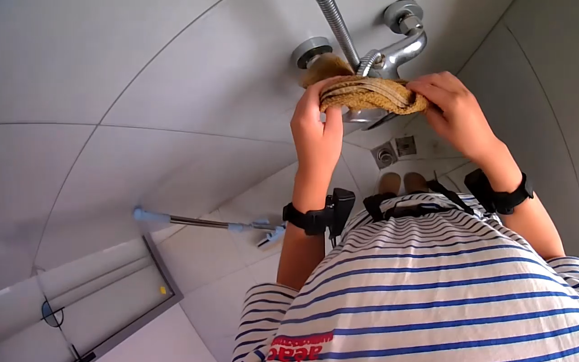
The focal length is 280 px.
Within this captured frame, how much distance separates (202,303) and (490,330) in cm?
191.8

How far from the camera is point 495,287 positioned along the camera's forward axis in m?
0.161

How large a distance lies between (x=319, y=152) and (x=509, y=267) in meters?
0.248

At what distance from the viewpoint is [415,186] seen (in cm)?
122.1

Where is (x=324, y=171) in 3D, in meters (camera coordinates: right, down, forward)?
(0.044, -0.012, 0.352)

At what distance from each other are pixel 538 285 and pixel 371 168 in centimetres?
119.4

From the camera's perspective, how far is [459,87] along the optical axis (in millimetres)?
280

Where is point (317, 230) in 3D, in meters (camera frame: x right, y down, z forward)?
(0.039, 0.069, 0.383)

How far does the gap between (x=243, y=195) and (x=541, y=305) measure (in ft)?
4.788

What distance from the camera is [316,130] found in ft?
1.086

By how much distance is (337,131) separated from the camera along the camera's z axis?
0.334m

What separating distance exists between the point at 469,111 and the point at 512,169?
10.1cm

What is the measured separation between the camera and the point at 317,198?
1.209ft

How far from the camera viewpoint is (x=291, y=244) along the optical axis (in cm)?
38.7

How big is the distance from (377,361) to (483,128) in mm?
284

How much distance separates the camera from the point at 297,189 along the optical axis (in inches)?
14.99

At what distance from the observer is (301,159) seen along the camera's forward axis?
36.7cm

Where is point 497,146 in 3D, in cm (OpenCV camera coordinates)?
(25.2, -4.7, 27.2)
